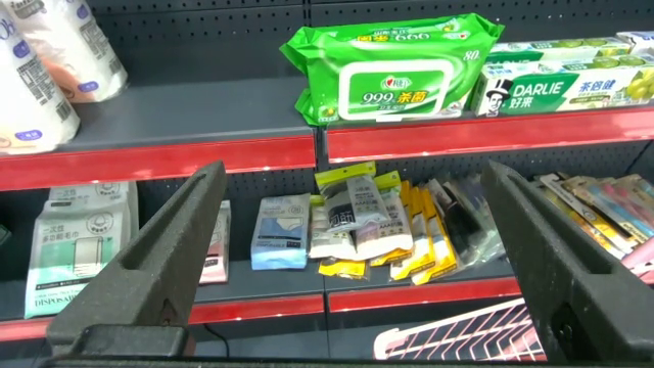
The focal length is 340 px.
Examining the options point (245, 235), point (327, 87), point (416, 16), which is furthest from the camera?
point (245, 235)

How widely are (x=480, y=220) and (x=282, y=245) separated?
16.97 inches

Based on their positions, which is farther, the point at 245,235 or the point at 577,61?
the point at 245,235

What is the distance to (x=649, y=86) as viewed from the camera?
15.13 inches

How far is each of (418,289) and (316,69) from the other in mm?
508

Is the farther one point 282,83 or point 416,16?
point 416,16

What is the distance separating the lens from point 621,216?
73.9cm

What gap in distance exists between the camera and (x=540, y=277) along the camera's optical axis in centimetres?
9.5

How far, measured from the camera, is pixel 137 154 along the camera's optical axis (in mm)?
383

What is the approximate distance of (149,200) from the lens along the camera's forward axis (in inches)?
32.42

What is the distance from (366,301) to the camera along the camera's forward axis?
682 mm

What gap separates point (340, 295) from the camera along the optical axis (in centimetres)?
67.7

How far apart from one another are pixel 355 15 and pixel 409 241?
437 millimetres

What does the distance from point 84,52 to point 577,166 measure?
106.0 cm

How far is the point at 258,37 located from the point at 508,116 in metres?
0.430

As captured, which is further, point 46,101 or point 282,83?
point 282,83

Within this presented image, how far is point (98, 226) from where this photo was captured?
71.7 centimetres

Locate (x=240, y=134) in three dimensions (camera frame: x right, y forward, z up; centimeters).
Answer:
(-9.6, 38.1, 5.8)

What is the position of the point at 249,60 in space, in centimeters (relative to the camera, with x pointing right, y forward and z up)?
(-11.6, 52.0, 19.4)

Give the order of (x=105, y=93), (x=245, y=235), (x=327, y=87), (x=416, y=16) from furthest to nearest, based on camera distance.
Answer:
(x=245, y=235) > (x=416, y=16) > (x=105, y=93) > (x=327, y=87)

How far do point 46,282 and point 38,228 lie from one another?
117 mm

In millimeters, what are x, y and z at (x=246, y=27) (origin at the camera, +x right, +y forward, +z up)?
(-137, 588, 280)

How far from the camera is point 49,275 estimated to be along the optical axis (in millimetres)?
683
